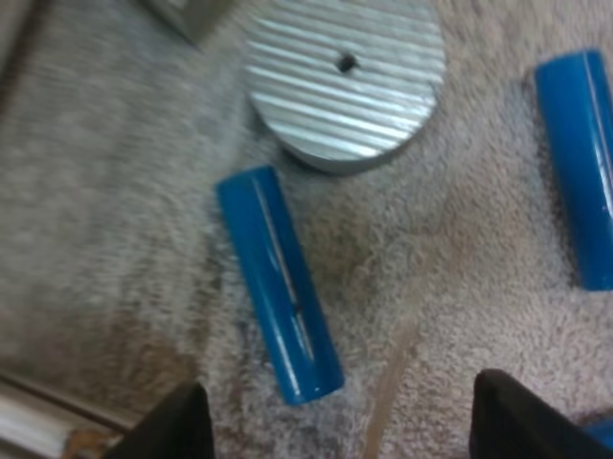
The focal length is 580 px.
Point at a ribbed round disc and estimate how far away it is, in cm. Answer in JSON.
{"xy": [346, 74], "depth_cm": 14.4}
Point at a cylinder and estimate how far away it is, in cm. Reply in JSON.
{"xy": [571, 81], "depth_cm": 15.5}
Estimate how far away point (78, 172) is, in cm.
17.4
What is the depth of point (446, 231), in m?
0.168
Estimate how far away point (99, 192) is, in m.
0.174
